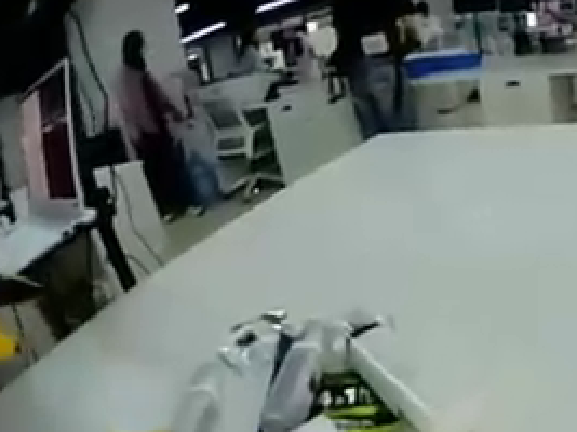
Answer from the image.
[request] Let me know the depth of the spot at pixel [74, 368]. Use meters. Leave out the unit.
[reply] 0.53
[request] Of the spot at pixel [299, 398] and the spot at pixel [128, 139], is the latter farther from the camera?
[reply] Yes.
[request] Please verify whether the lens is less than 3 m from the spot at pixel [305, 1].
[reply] No.
